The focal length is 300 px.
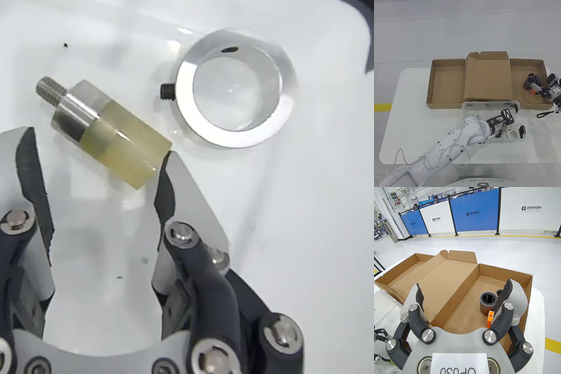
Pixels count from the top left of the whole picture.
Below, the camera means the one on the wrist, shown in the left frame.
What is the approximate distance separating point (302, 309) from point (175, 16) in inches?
5.88

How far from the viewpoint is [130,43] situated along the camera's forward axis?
5.17 inches

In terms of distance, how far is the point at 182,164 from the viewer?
0.399 feet

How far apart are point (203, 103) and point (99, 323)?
113 millimetres

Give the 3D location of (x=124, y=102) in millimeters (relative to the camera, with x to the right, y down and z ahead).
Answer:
(-28, -39, 133)

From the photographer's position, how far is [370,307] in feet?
0.57

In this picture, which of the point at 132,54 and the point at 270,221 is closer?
the point at 132,54

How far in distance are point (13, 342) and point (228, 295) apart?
0.05 metres

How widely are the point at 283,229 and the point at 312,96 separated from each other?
63 mm

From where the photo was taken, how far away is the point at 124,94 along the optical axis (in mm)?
133

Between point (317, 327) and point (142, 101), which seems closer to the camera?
point (142, 101)

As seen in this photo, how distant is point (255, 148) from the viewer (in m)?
0.15

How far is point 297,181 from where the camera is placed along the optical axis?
0.16 meters

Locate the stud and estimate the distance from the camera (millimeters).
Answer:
[107,134], 115 millimeters

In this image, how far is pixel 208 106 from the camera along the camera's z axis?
14.2 cm

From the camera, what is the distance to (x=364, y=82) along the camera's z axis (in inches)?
6.33

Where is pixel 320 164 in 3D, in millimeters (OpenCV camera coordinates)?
(60, -11, 159)

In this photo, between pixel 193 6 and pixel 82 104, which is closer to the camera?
pixel 82 104
